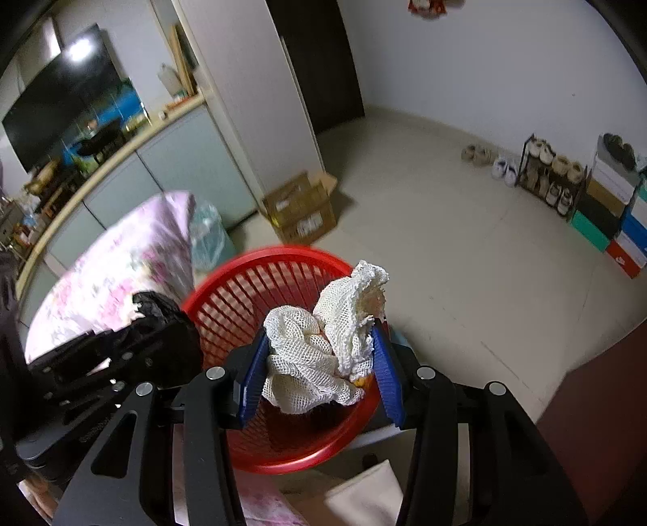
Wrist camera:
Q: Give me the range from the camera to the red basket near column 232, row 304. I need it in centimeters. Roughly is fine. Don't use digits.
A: Twenty-six centimetres
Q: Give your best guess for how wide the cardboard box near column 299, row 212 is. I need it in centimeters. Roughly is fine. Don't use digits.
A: Thirty-one centimetres
